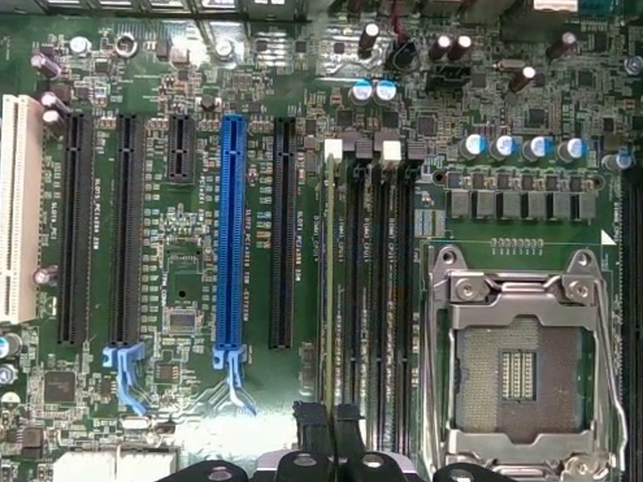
Is the open socket at pixel (522, 372) out past 16 inches from the camera?

Nope

Estimate how far from the lens the surface at (0, 250) is. [inches] Tell me briefly.

7.3 inches.

Camera-to-surface at (568, 27) range in inches? Tell me briefly.

Its depth is about 8.5 inches.

Estimate the distance from the camera to the surface at (247, 176). [inches] Tell me briefly.

I'd estimate 8.1 inches.

What's the as-the-crow-flies distance from the surface at (0, 250) to the open socket at pixel (522, 372) in inches? Tell me briefly.

Best guess: 8.2 inches.

Give the 3D distance separating the surface at (247, 176) and the surface at (374, 29). [inches] Tell me briefly.

They're about 3.0 inches apart.

If I'm looking through this camera, how far away is the surface at (586, 25) in inches? Tell me briefly.

That's 8.5 inches.

How far is the surface at (374, 29) from where the picture was taken in inches? Tell me briefly.

The camera is 7.8 inches from the surface at (374, 29).

